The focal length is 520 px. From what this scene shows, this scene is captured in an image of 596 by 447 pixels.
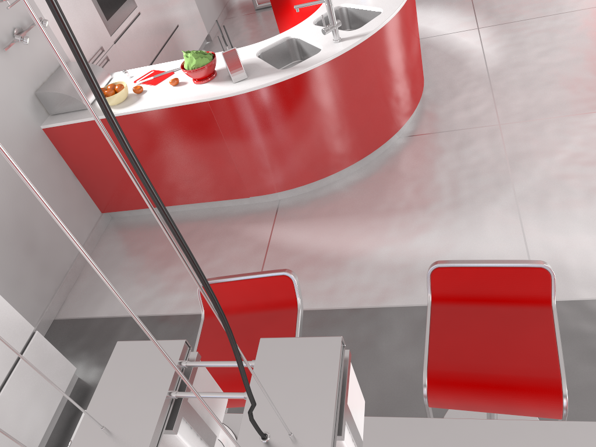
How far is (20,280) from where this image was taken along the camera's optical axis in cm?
311

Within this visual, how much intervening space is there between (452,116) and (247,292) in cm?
247

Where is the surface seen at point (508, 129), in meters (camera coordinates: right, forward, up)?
(1.43, 3.49, 0.64)

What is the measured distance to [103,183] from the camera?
3658 mm

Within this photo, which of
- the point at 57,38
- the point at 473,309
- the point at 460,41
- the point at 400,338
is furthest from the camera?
the point at 460,41

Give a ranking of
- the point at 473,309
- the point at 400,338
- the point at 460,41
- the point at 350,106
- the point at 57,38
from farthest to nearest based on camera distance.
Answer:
the point at 460,41 → the point at 57,38 → the point at 350,106 → the point at 400,338 → the point at 473,309

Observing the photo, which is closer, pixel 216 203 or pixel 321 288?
pixel 321 288

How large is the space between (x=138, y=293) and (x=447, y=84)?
2.80 m

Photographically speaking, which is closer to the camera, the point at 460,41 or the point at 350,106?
the point at 350,106

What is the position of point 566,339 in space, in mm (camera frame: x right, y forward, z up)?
(1214, 2333, -525)

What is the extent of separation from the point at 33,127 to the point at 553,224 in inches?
126

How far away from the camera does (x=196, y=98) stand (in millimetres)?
3067

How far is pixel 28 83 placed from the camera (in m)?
3.30

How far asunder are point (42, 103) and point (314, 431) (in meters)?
3.47

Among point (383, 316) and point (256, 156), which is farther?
point (256, 156)

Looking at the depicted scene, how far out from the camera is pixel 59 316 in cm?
333

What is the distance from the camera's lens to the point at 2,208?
3033mm

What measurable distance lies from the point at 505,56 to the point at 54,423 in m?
4.07

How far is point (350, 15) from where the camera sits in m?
3.54

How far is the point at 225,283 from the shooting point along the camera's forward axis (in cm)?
196

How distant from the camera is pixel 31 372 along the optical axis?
100 inches

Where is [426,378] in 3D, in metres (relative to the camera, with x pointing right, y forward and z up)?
(0.40, 1.59, -0.48)

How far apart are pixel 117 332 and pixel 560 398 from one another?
2.46 meters
